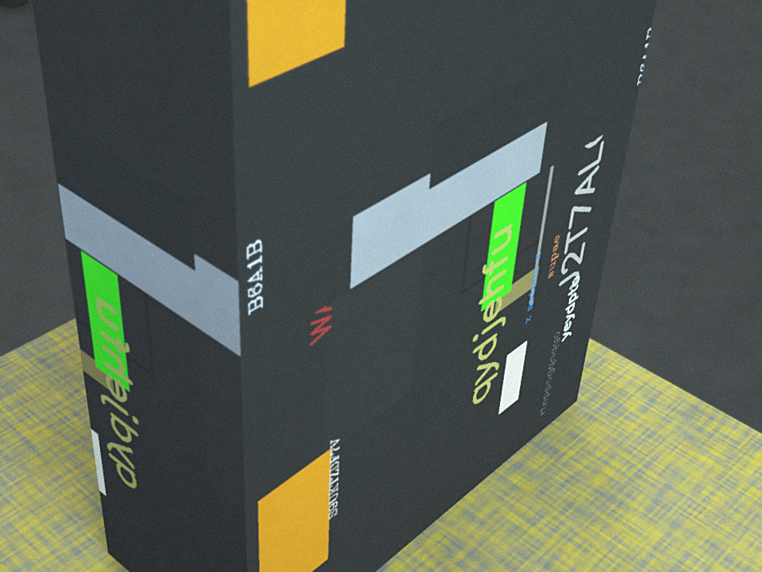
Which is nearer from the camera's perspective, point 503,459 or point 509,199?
point 509,199

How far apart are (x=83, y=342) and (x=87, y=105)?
0.07 metres

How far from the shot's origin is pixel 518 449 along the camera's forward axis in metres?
0.37

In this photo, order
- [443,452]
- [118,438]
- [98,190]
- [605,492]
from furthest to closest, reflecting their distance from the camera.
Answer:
[605,492]
[443,452]
[118,438]
[98,190]

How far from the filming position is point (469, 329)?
1.020 feet

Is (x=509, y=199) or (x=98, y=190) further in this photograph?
(x=509, y=199)

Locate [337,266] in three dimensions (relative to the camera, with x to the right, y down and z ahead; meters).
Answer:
(-0.009, -0.004, 0.251)

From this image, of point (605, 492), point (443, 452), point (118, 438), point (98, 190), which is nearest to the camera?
point (98, 190)

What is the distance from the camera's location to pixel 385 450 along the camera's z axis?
30.5 cm

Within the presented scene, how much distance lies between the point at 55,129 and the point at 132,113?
32 millimetres

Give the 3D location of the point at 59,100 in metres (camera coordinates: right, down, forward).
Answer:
(-0.067, -0.038, 0.244)

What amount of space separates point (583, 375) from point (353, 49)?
0.699ft

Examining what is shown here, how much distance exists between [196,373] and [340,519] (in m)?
0.07

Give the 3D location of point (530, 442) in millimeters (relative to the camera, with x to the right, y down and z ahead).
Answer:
(48, 50, 379)

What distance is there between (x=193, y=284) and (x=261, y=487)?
5.5 centimetres

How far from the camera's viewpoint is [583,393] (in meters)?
0.40

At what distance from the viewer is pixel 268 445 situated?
10.27 inches

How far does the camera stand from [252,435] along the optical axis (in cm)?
25.4

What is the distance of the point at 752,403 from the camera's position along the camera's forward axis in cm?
168.2

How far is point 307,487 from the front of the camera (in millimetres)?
282

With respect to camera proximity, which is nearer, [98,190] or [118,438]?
[98,190]

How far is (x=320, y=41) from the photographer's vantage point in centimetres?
21.4

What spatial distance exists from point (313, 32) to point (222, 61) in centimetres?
2.0
